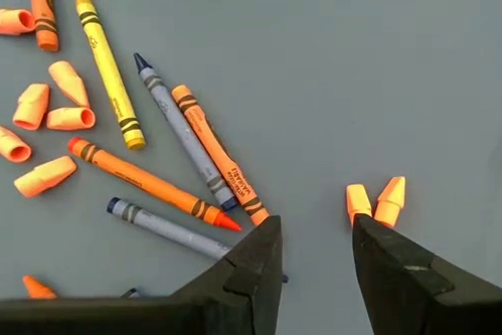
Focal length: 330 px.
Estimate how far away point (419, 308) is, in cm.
6.3
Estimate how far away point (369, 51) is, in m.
0.173
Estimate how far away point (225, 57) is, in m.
0.170
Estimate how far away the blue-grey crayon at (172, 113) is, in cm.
16.9
